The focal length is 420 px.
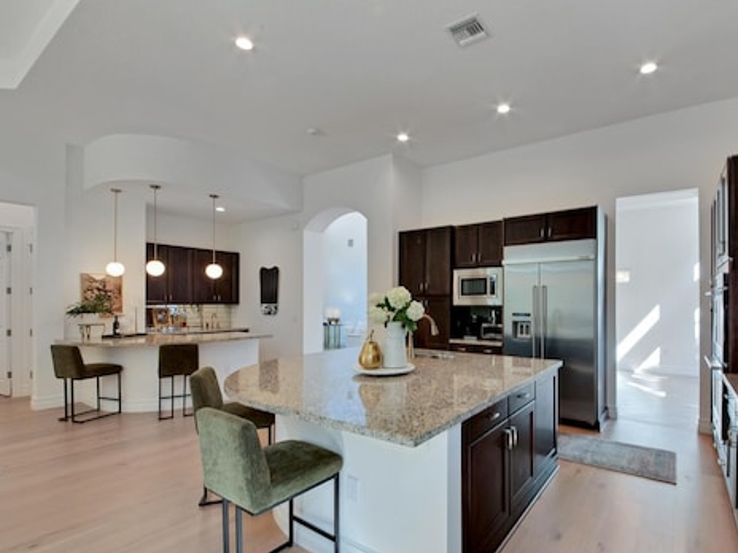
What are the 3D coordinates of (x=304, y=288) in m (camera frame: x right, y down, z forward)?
(-0.96, 0.22, 6.79)

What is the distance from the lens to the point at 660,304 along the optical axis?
675 cm

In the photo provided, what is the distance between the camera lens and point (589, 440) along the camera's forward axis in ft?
11.7

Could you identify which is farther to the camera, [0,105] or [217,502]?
[0,105]

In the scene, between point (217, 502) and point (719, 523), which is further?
point (217, 502)

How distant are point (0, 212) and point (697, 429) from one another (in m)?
8.97

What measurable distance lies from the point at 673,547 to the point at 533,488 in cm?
80

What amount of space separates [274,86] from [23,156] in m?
3.50

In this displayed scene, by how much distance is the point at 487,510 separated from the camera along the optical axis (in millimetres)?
1969

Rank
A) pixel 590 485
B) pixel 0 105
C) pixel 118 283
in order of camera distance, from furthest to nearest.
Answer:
pixel 118 283 → pixel 0 105 → pixel 590 485

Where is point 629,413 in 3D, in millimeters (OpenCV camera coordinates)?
(3041, 1605, 4402)

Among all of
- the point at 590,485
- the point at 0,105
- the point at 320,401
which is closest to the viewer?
the point at 320,401

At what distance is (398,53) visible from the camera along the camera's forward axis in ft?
11.1

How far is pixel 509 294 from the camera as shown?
178 inches

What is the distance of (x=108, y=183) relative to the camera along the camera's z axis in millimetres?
5655

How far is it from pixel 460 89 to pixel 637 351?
6.01 meters

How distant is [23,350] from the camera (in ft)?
21.2

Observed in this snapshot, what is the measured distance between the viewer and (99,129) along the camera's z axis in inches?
210

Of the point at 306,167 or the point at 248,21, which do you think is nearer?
the point at 248,21

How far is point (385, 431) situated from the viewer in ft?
4.80

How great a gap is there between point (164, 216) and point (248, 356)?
10.6ft

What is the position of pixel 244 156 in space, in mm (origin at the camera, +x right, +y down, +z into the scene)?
(-1626, -1597, 6048)

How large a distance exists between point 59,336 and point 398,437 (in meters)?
5.81
